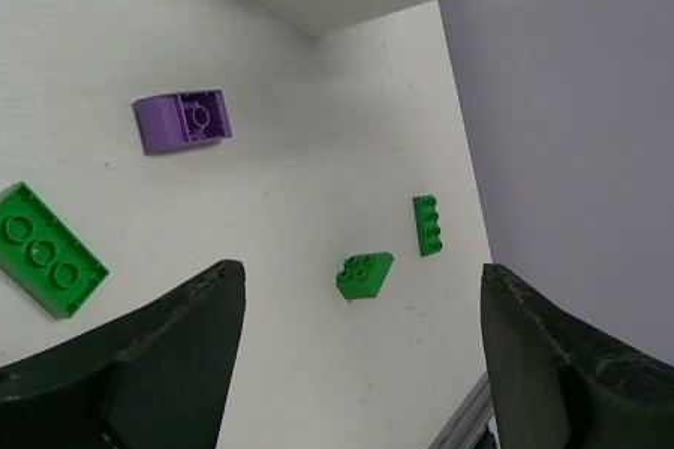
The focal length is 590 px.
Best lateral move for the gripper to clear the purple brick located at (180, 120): right.
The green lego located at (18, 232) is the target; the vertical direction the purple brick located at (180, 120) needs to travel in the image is down.
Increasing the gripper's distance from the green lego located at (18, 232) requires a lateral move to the right.
